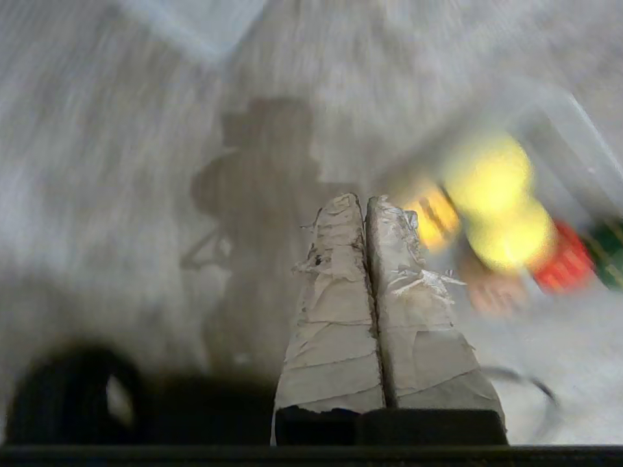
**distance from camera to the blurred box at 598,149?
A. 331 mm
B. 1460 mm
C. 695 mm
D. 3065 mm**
A

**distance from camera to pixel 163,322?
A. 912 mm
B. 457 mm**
B

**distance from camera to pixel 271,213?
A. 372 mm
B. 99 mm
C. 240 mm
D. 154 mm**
A

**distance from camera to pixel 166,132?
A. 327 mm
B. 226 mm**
A

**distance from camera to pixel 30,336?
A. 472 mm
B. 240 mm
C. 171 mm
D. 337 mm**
A

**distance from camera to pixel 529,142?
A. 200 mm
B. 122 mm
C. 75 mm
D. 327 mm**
D

